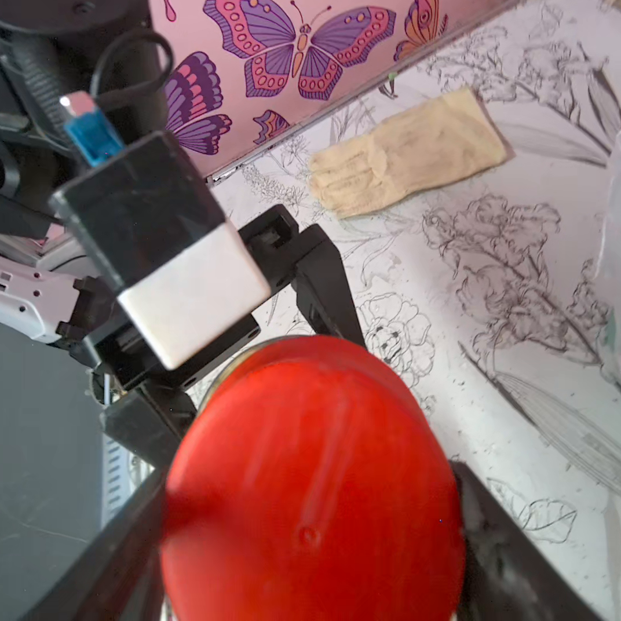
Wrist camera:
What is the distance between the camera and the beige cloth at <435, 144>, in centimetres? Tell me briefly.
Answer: In camera coordinates, the beige cloth at <435, 144> has a depth of 51.6 centimetres.
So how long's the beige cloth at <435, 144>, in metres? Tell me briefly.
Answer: The physical length of the beige cloth at <435, 144> comes to roughly 0.246 metres.
